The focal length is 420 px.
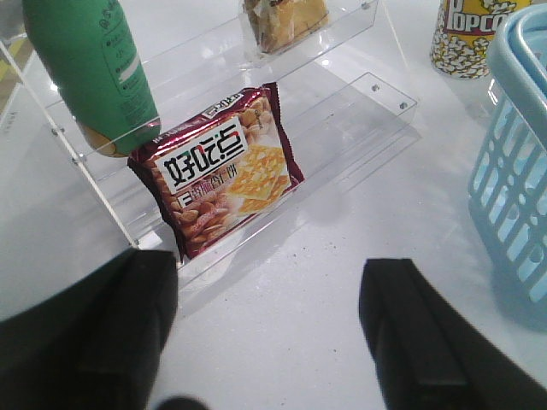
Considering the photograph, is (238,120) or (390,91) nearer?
(238,120)

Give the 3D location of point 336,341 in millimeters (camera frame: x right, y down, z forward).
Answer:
(53, 132, 358)

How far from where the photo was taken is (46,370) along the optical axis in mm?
68

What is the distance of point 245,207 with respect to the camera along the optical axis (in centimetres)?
39.7

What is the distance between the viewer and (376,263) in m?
0.107

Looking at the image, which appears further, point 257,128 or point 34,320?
point 257,128

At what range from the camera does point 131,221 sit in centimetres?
44.3

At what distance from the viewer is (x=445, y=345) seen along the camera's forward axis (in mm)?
79

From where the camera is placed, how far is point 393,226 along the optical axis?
0.425 m

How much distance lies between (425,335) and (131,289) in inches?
2.49

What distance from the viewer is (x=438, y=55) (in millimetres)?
557

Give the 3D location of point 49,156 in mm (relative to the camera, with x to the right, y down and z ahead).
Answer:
(-268, -35, 503)

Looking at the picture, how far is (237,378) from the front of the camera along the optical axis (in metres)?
0.343

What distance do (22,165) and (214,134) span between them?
289 millimetres

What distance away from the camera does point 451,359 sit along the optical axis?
0.247 feet

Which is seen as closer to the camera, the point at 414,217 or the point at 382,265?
the point at 382,265

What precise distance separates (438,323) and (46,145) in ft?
1.758

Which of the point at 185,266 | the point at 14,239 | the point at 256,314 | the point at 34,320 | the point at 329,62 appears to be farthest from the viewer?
the point at 329,62

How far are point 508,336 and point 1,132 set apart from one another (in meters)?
0.599

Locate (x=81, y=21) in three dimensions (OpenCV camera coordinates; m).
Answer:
(-0.123, -0.105, 0.271)

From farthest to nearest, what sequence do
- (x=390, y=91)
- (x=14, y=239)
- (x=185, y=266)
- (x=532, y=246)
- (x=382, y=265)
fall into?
(x=390, y=91) > (x=14, y=239) > (x=185, y=266) > (x=532, y=246) > (x=382, y=265)

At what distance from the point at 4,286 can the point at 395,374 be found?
430 mm
